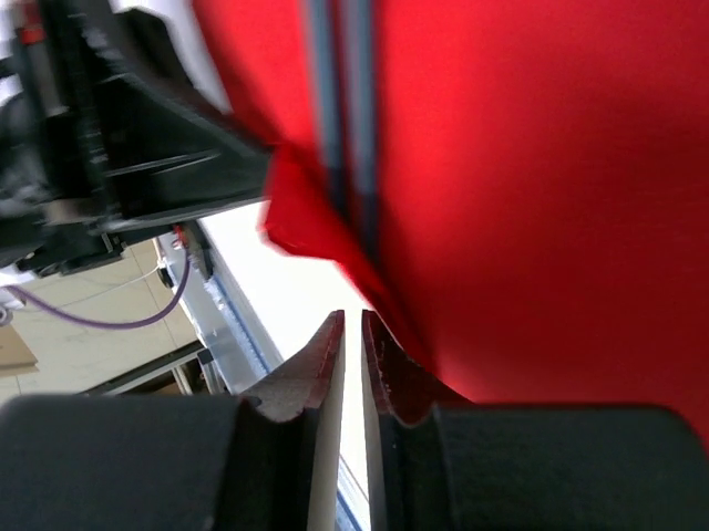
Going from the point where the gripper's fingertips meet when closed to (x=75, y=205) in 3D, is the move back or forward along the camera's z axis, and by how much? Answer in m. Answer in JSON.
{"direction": "forward", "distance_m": 0.033}

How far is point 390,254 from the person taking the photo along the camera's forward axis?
14.1 cm

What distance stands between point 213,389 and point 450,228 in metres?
0.96

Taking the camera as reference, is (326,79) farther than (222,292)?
No

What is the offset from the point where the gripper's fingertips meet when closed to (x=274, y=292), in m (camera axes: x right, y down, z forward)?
(-0.053, -0.003, 0.141)

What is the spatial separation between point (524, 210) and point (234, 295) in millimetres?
350

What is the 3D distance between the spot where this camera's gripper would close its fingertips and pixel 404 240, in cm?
3.6

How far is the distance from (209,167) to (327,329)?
3.83 inches

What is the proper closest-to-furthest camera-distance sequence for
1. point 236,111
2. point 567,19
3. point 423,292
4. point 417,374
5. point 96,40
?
point 567,19
point 417,374
point 423,292
point 96,40
point 236,111

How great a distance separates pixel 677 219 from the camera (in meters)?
0.07

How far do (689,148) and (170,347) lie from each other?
115.84 inches

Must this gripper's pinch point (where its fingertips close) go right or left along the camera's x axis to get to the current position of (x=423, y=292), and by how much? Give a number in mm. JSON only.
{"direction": "right", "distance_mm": 22}

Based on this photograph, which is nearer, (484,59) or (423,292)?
(484,59)

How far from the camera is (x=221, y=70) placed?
202 millimetres

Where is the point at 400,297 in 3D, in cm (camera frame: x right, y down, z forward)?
(1.5, 0.9, 14.5)

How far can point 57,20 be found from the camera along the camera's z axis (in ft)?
0.57

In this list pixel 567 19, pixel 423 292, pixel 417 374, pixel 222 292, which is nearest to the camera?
pixel 567 19

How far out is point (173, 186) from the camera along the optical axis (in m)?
0.19

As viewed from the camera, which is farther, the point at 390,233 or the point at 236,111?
the point at 236,111

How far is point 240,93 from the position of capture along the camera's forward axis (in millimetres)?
195

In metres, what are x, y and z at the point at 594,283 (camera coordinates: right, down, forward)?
(0.048, 0.002, 0.086)

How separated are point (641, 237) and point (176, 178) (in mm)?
172

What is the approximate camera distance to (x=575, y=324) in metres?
0.09

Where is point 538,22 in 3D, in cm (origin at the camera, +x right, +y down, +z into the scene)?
(3.1, -4.3, 7.3)

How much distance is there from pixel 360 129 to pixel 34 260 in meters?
0.38

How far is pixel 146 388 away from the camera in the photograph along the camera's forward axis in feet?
8.87

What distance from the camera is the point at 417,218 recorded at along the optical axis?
123mm
